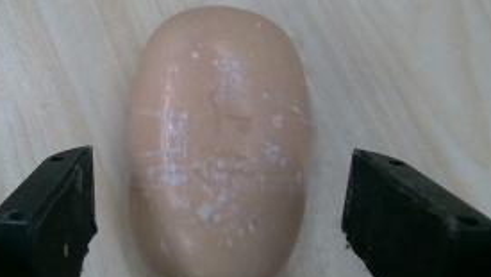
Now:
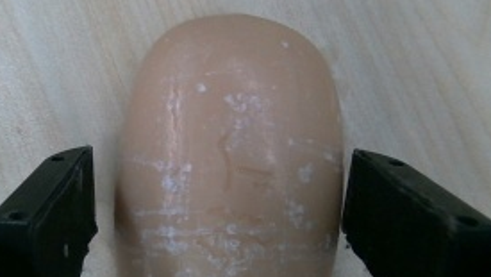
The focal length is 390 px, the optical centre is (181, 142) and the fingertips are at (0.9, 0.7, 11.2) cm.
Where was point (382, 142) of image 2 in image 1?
[344, 112]
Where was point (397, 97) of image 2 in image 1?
[352, 76]
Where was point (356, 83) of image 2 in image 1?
[318, 65]
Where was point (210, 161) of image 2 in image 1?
[203, 110]
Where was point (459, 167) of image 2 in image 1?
[407, 132]
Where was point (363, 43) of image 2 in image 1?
[323, 34]
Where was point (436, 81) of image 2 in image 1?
[383, 64]
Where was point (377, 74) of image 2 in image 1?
[335, 58]
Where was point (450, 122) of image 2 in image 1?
[397, 96]
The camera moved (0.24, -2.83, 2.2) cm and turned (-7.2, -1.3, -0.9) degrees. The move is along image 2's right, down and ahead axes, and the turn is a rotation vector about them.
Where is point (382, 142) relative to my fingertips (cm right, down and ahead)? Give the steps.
Match in image 1: (344, 112)
Lens distortion: small
With the camera's turn undone = (344, 112) rotated by (7.2, 1.3, 0.9) degrees = (358, 64)
Disparity in y = 64 − 142 = -78 px
Pixels from centre = 64 − 142 = -78 px
Depth = (focal length × move down − pixels from centre × move ahead) ÷ disparity = (390 × (-2.83) − (-78) × 2.2) ÷ (-78) = (-1103.7 − (-171.6)) ÷ (-78) = -932.1 ÷ (-78) = 12.0 cm
Right of the camera = (x − centre x) × depth ÷ focal length = (382 − 181) × 12.0 ÷ 390 = 6.2 cm
Down from the camera = (y − centre y) × depth ÷ focal length = (142 − 142) × 12.0 ÷ 390 = 0.0 cm
Offset = (right, down, depth) − fingertips = (6.2, 0.0, 12.0) − (0.9, 0.7, 11.2) = (5.3, -0.7, 0.8) cm
Would the fingertips close on that exact spot? no
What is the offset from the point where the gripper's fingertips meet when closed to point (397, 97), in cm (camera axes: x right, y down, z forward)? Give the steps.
Match in image 1: (352, 76)
Lens distortion: small
With the camera's turn undone = (352, 76) rotated by (7.2, 1.3, 0.9) degrees = (369, 26)
Disparity in y = 26 − 97 = -71 px
Pixels from centre = 26 − 142 = -116 px
Depth = (focal length × move down − pixels from centre × move ahead) ÷ disparity = (390 × (-2.83) − (-116) × 2.2) ÷ (-71) = (-1103.7 − (-255.2)) ÷ (-71) = -848.5 ÷ (-71) = 12.0 cm
Right of the camera = (x − centre x) × depth ÷ focal length = (397 − 181) × 12.0 ÷ 390 = 6.6 cm
Down from the camera = (y − centre y) × depth ÷ focal length = (97 − 142) × 12.0 ÷ 390 = -1.4 cm
Offset = (right, down, depth) − fingertips = (6.6, -1.4, 12.0) − (0.9, 0.7, 11.2) = (5.7, -2.1, 0.8) cm
Would the fingertips close on that exact spot? no
